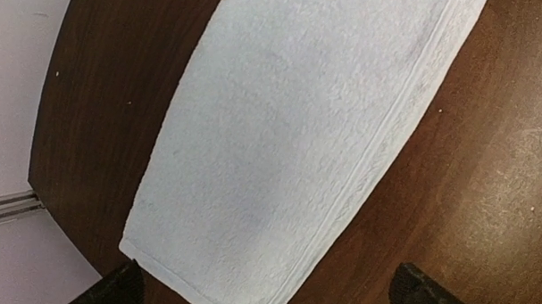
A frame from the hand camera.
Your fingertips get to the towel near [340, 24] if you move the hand 2 inches right, 3 inches up and 6 inches forward.
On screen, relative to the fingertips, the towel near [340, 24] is higher.
